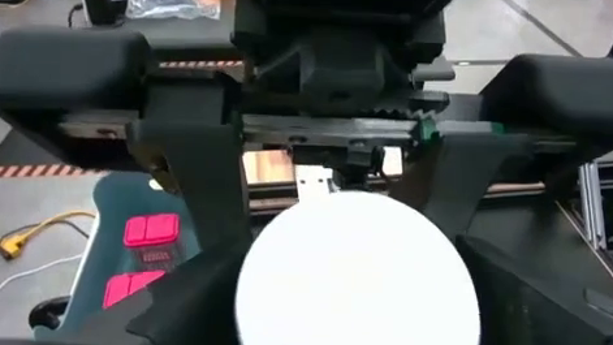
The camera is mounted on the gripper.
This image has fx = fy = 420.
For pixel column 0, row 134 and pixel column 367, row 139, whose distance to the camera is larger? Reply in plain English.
That would be pixel column 0, row 134.

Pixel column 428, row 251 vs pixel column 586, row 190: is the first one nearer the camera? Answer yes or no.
Yes.

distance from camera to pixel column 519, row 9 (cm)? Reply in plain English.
Roughly 357.5cm.

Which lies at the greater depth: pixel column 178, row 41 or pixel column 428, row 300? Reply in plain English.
Pixel column 178, row 41 is the more distant one.

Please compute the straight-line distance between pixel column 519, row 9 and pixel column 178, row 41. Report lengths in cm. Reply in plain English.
Somewhere around 361.3cm.

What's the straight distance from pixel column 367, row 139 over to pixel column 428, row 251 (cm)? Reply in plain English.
Straight line: 5.9cm.

